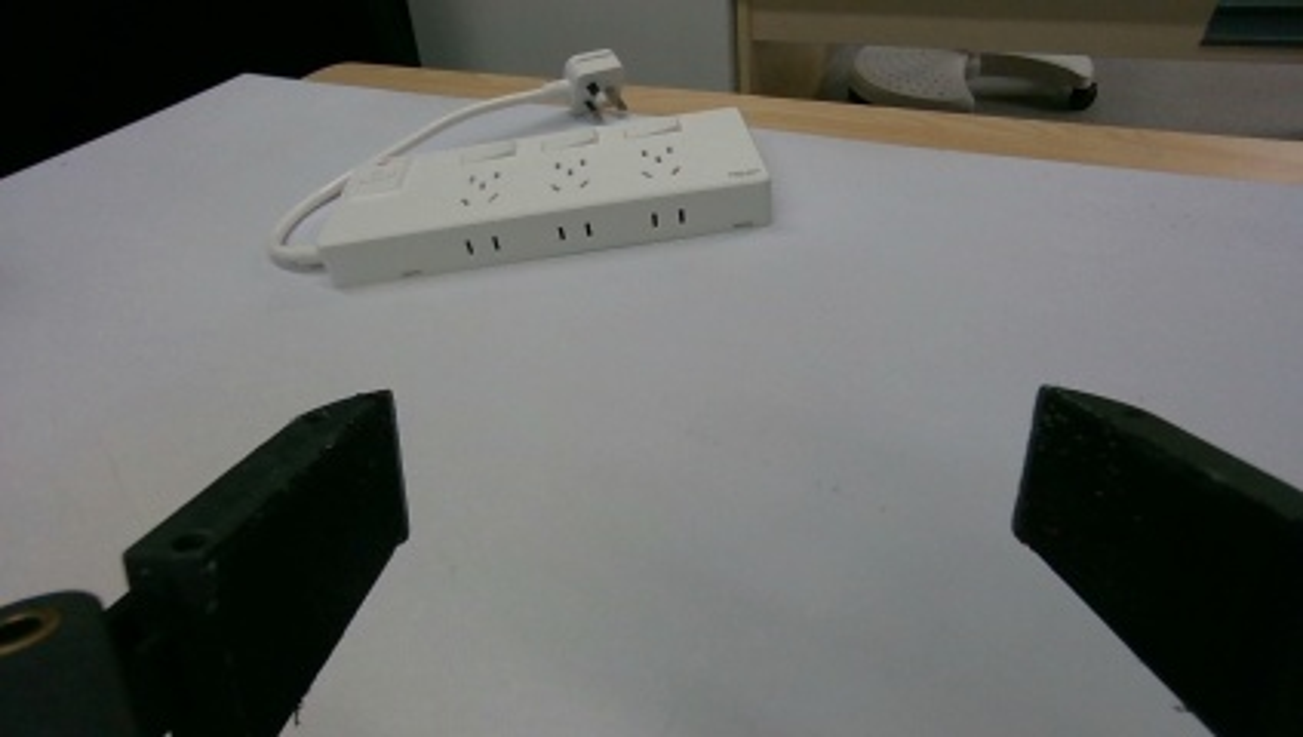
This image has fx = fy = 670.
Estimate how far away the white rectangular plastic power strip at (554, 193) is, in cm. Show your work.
Physical size ≈ 20.9 cm
Edge pixels: (324, 227), (762, 164)
Size in the image = √((762 − 324)² + (227 − 164)²) = 443 px
Distance = focal length × physical size ÷ size in the image = 670 × 20.9 ÷ 443 = 31.6 cm
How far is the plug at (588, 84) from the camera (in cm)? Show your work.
Physical size ≈ 3.4 cm
Edge pixels: (570, 86), (622, 82)
Size in the image = √((622 − 570)² + (86 − 82)²) = 52 px
Distance = focal length × physical size ÷ size in the image = 670 × 3.4 ÷ 52 = 43.8 cm
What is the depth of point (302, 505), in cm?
7.1
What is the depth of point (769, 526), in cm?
19.6
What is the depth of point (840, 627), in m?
0.171
